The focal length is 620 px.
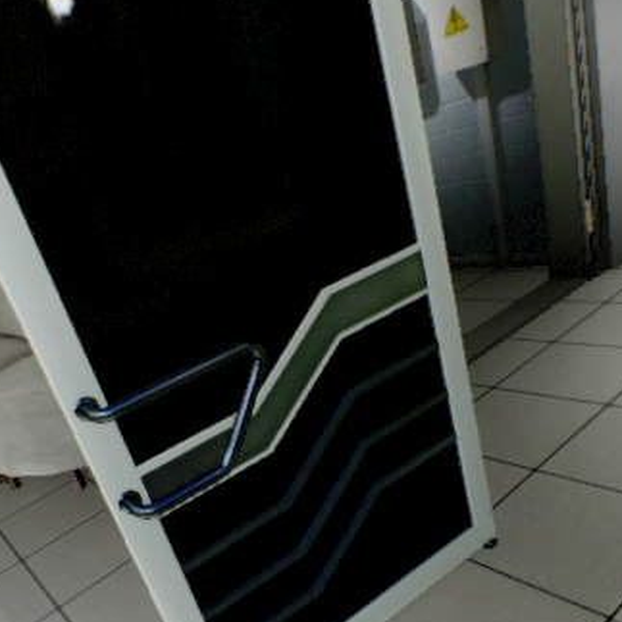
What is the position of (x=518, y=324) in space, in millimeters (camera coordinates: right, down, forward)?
(1078, 112, 3431)

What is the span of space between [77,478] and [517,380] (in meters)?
2.17

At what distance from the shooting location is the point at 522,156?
13.8ft

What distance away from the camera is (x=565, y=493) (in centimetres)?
203

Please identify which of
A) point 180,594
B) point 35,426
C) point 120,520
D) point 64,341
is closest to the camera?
point 64,341

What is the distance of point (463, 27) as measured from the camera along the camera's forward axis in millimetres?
4024

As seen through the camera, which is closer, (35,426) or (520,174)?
(35,426)

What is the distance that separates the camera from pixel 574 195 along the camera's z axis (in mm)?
3737

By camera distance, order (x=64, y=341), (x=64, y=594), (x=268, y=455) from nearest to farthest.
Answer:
(x=64, y=341)
(x=268, y=455)
(x=64, y=594)

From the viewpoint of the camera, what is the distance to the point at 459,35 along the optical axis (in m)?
4.06

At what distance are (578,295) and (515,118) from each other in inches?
47.3

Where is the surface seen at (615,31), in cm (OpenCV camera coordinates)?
(149, -133, 357)

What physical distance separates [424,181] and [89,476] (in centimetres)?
238

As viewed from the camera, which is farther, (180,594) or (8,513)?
(8,513)

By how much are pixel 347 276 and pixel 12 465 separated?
228cm

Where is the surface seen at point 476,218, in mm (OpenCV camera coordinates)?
(1112, -577, 4594)

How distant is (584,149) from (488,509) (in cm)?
247

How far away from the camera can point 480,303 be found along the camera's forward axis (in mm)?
3986

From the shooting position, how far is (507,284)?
4.19m

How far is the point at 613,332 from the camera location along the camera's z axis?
311 cm

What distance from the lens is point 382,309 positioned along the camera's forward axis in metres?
1.55

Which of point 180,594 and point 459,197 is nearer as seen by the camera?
point 180,594

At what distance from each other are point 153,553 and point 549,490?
141 cm
